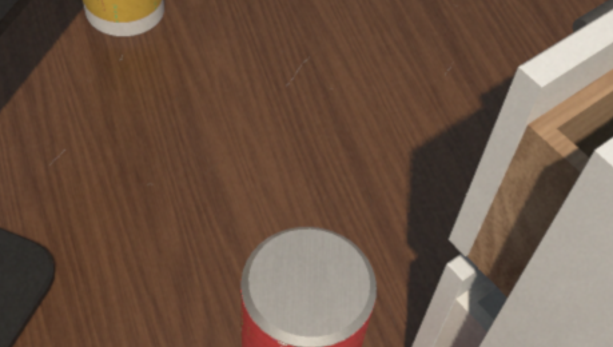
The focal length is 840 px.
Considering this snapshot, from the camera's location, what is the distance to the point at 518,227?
364 mm

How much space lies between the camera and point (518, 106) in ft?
1.056

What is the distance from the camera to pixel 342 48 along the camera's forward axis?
0.704m

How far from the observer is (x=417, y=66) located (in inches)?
27.47

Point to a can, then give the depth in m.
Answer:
(305, 316), 0.440 m

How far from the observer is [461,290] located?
17.13 inches

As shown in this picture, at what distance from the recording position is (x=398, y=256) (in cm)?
59.1
